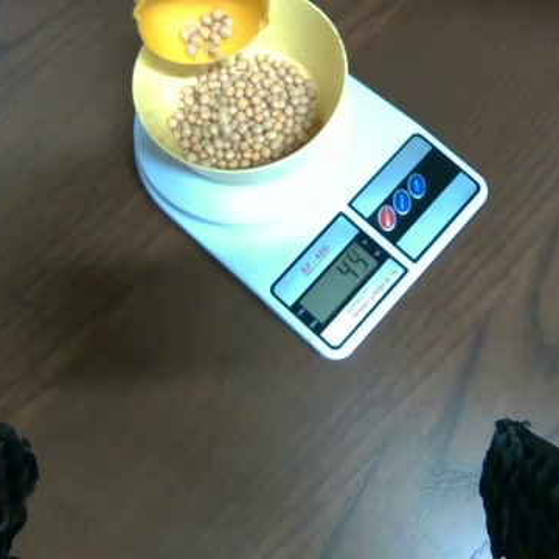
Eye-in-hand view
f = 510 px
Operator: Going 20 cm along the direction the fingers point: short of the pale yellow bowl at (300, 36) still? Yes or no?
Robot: yes
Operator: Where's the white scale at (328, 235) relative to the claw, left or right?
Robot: right
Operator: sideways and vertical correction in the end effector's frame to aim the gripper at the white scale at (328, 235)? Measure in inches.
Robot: right: 1.6 in, down: 1.6 in
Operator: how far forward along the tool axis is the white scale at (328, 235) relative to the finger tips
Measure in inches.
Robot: around 8.8 in
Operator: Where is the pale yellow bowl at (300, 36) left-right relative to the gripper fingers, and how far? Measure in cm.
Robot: right: 2.4 cm
